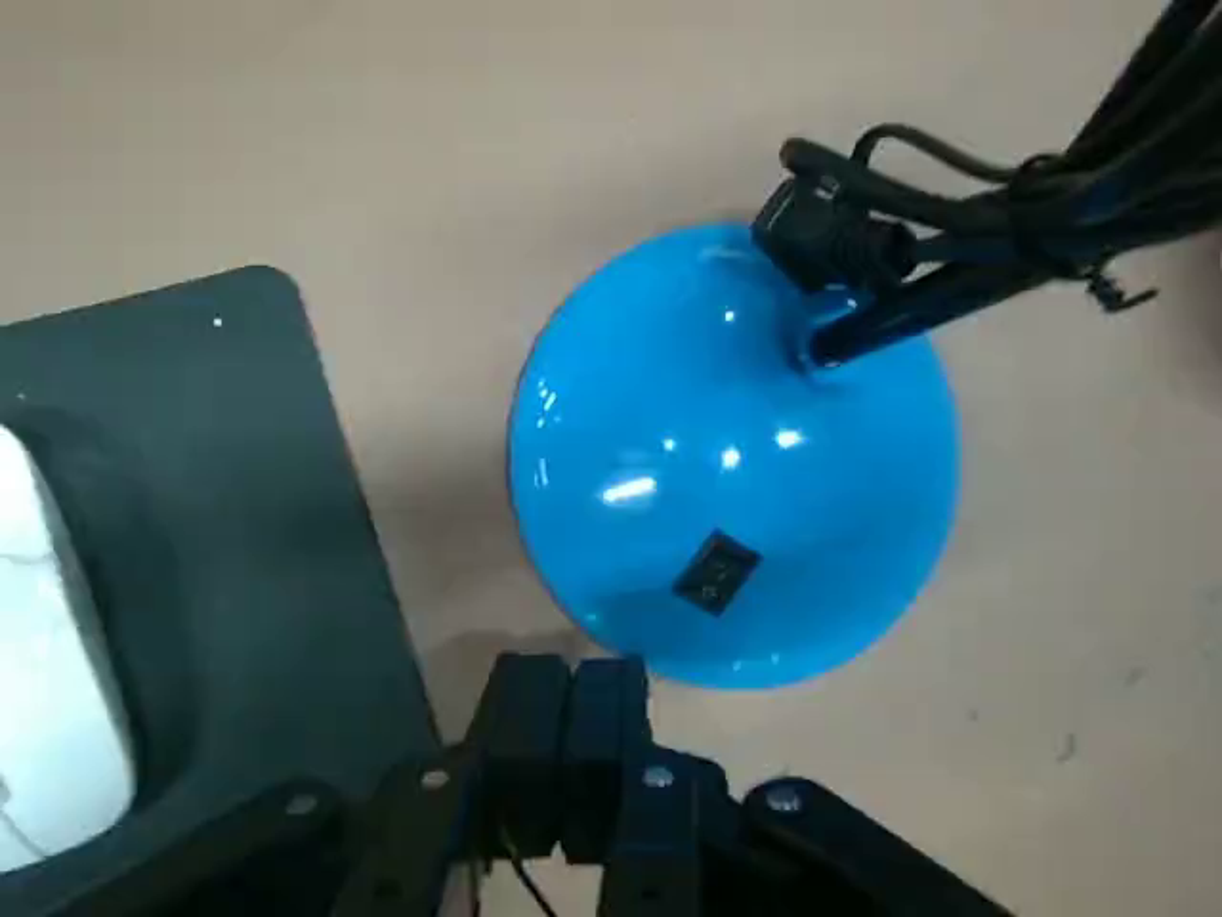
the small black switch aperture needed ... 0.8 inches
depth reading for the small black switch ... 7.5 inches
